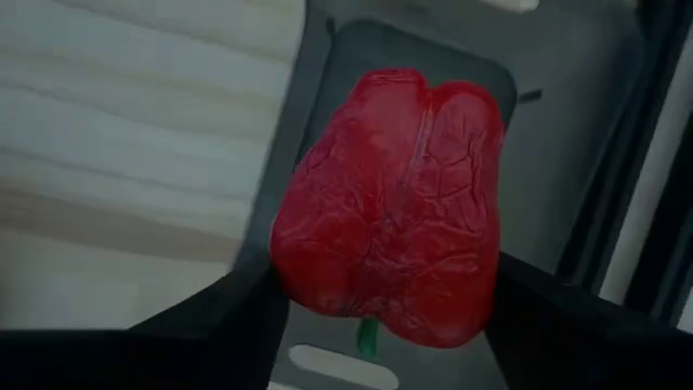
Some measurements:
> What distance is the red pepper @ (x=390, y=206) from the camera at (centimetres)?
8.2 cm
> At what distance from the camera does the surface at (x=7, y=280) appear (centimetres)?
23.1 cm
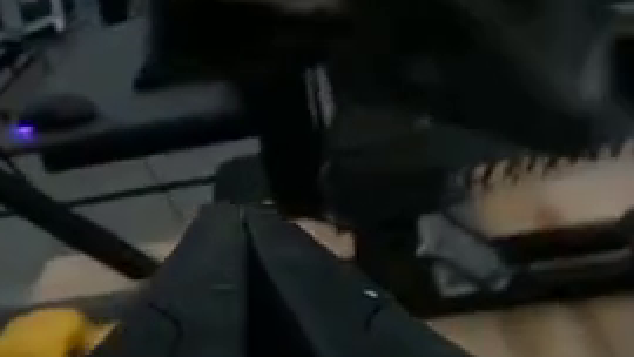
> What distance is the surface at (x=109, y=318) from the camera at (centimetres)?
65.4 cm
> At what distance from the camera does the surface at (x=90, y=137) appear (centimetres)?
96.8 cm
